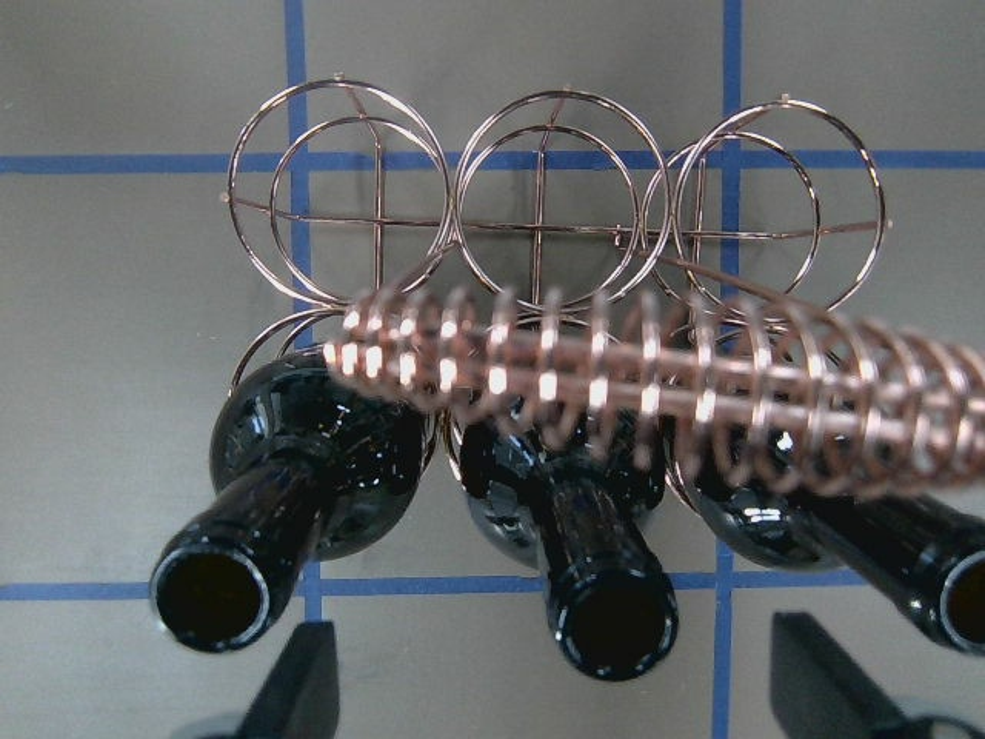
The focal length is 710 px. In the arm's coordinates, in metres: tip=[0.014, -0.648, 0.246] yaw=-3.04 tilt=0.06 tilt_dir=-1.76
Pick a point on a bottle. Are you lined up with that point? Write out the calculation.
Bottle: pixel (316, 465)
Going straight down, the gripper lands at: (549, 632)
Offset right in the picture ≈ -0.060 m
Offset up in the picture ≈ 0.033 m
Picture right, in the arm's axes = (cos(yaw), sin(yaw)) = (cos(-3.04), sin(-3.04)) = (-0.995, -0.101)
Picture up, in the arm's axes = (-sin(yaw), cos(yaw)) = (0.101, -0.995)
Move = offset right · picture right + offset up · picture up = -0.060 · (-0.995, -0.101) + 0.033 · (0.101, -0.995) = (0.063, -0.027) m
New position = tip + move = (0.014, -0.648) + (0.063, -0.027) = (0.077, -0.675) m
Distance to move = √(0.063² + (-0.027)²) = 0.069 m
Lined up (within 0.02 m)? 0.069 ≥ 0.02, so no
